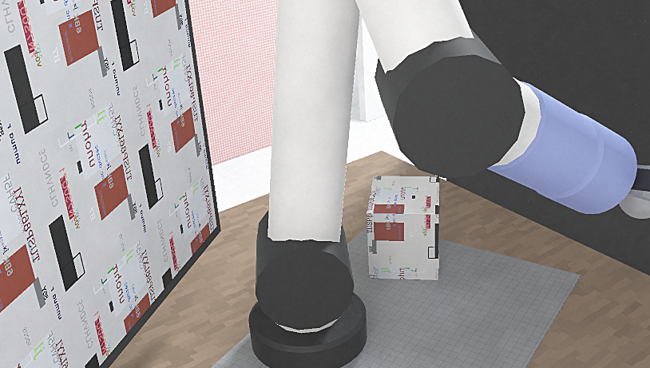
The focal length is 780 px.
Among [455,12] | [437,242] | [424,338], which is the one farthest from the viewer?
[437,242]

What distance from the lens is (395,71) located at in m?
0.540

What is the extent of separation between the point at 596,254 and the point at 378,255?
10.16 inches

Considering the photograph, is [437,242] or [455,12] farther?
[437,242]

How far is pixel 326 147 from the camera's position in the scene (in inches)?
25.86

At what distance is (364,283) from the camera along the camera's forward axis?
2.852ft

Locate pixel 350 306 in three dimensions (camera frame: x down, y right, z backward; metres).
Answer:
(0.122, 0.026, -0.775)

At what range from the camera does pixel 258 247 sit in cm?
73.7

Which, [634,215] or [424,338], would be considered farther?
[424,338]

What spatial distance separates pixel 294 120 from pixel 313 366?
23.9 centimetres

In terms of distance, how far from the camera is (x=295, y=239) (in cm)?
69.6

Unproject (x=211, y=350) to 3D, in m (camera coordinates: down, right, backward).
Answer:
(0.168, -0.115, -0.786)

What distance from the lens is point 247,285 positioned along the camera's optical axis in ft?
2.903

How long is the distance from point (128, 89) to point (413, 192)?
35.9cm

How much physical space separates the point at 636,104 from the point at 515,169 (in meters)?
0.458

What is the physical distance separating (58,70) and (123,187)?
12.8 cm

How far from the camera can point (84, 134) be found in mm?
591

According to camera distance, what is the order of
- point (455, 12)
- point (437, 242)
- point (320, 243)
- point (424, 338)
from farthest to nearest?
point (437, 242), point (424, 338), point (320, 243), point (455, 12)

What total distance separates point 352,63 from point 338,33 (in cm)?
3.5

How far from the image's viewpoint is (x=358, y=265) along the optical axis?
903mm

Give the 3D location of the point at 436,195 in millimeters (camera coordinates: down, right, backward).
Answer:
(12, 124, -864)

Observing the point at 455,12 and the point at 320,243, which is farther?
the point at 320,243

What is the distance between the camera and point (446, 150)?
53.0 cm
